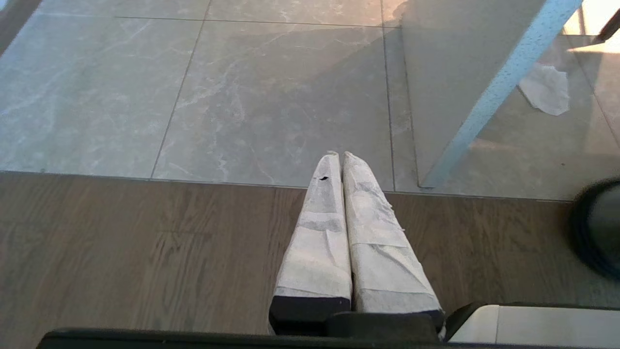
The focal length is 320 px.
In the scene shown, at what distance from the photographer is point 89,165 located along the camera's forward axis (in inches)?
32.50

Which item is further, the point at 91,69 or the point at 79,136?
the point at 91,69

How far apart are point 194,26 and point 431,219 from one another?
3.261 ft

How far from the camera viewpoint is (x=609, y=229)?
0.694 meters

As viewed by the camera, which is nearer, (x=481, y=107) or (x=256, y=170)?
(x=481, y=107)

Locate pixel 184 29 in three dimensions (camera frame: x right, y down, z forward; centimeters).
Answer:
(-42.6, -51.9, 107.8)

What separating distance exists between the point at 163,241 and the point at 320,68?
67.6 cm

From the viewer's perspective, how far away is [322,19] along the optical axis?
1103 mm

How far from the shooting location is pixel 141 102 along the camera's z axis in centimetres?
92.4

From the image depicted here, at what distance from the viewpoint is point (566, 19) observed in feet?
1.215

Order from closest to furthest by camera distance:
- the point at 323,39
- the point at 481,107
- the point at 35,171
1. the point at 481,107
2. the point at 35,171
3. the point at 323,39

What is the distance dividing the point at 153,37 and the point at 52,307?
85.0cm

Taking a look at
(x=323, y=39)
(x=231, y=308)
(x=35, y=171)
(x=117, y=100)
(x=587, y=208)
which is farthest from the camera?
(x=323, y=39)

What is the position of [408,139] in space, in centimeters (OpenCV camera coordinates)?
(27.7, -11.2, 86.8)

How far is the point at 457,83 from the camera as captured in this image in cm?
59.4

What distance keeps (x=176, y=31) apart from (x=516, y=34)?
103.8cm

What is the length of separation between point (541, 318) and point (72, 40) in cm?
143.5

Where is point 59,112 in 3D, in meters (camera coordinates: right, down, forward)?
(-0.723, -0.197, 0.909)

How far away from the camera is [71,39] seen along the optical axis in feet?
3.456

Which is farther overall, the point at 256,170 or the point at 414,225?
the point at 256,170

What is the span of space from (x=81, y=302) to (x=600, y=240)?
3.741 ft

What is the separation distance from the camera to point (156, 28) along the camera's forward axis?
1082 millimetres

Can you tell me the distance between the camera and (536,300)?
67.5 centimetres
